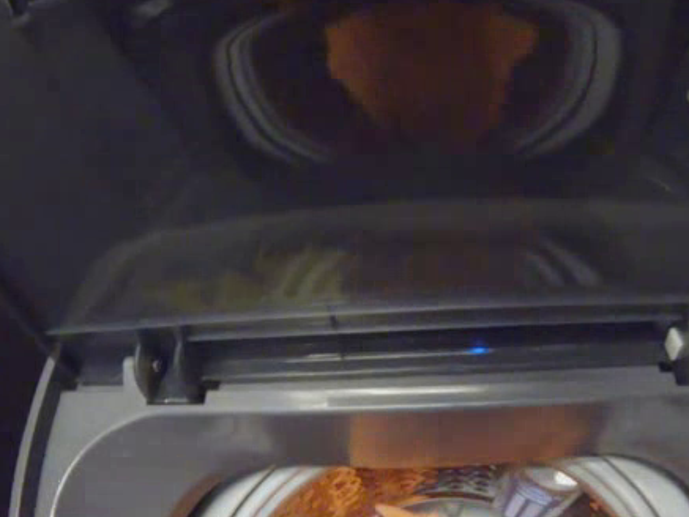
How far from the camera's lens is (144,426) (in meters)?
0.188

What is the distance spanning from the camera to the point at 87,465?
0.181 metres

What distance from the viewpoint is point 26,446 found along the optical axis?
190 millimetres

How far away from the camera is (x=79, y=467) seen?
0.587ft

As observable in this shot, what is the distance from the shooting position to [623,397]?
156 mm

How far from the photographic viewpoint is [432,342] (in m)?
0.185

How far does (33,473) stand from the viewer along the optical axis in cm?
18.0

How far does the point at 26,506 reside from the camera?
0.548ft
